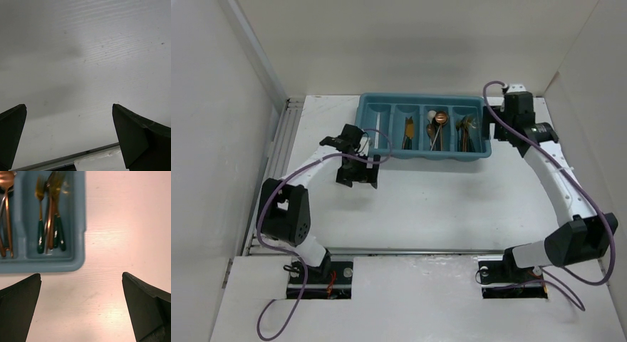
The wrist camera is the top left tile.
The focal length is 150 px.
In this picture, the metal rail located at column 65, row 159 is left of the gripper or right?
It's left for the metal rail located at column 65, row 159.

